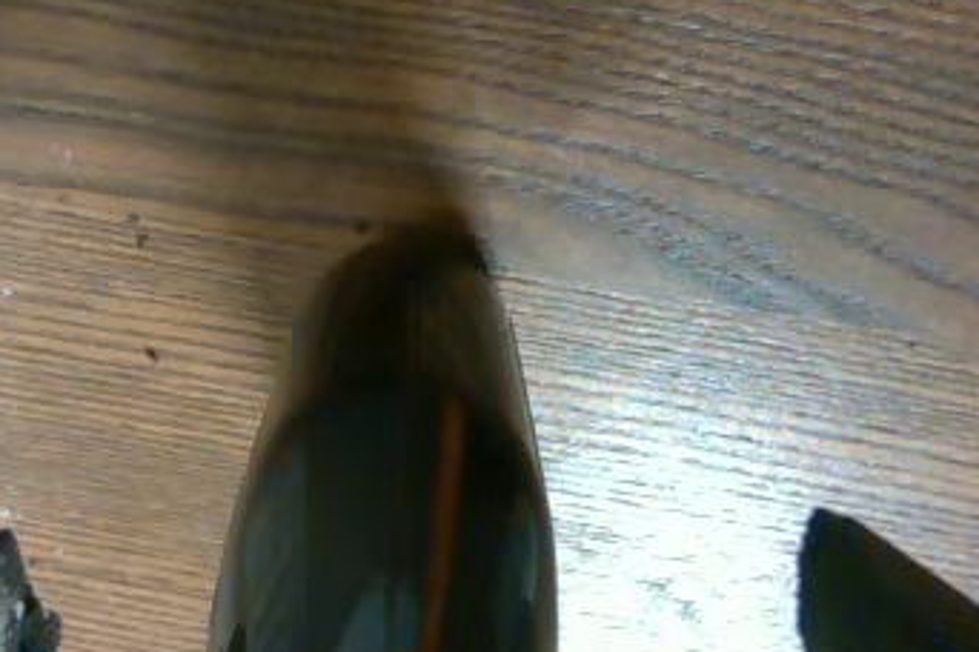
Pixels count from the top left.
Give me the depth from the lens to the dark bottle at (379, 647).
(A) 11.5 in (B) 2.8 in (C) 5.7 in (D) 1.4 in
(B)
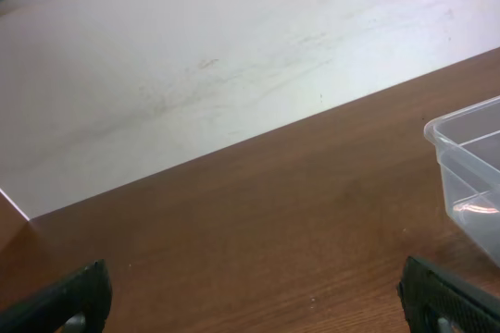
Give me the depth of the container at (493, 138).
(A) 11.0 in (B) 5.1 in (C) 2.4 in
(A)
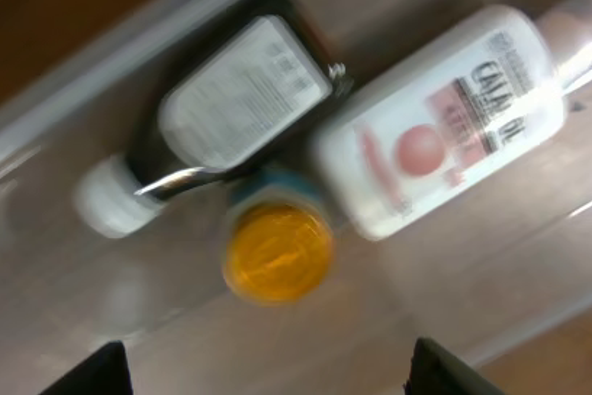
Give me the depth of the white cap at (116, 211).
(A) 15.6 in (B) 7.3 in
(B)
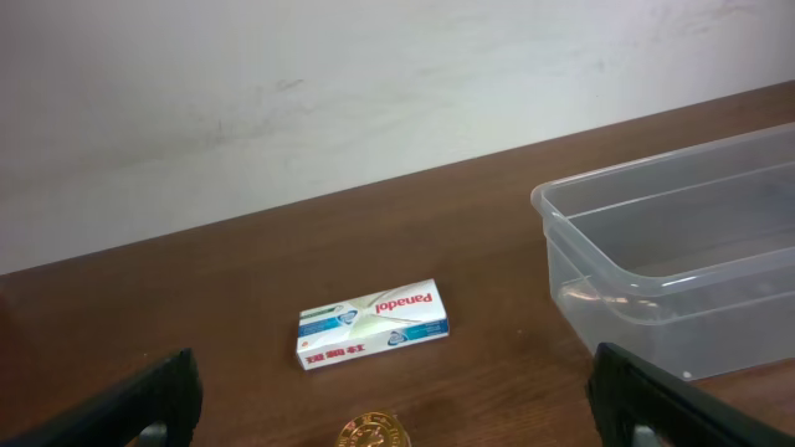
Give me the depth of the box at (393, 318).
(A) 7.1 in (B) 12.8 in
(B)
